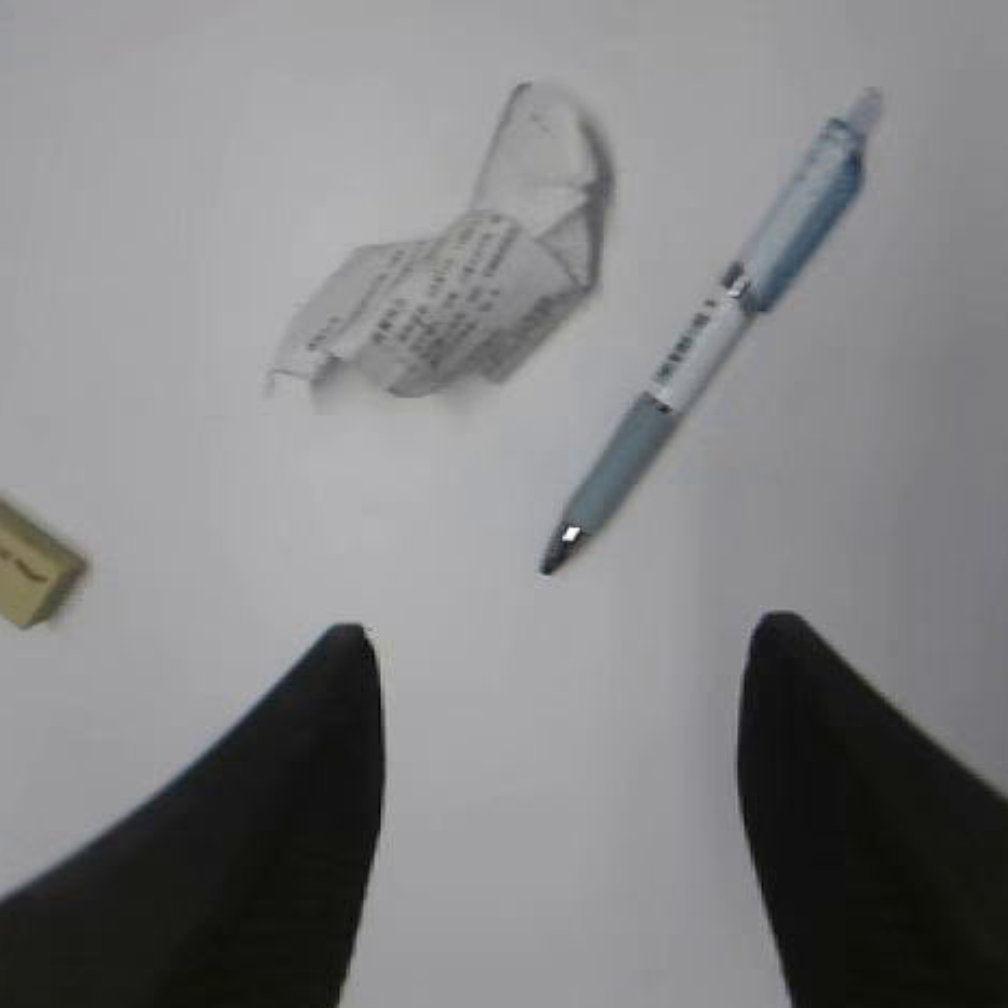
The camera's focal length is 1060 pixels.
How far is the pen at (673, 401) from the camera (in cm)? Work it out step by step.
True span ≈ 13.9 cm
Endpoints: (559, 566), (881, 102)
Apparent span = √((881 − 559)² + (566 − 102)²) = 565 px
Distance from the camera = focal length × true span / apparent span = 1060 × 13.9 / 565 = 26.1 cm
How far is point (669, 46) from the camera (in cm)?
26.2
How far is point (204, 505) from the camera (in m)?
0.283
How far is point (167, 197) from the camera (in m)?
0.273
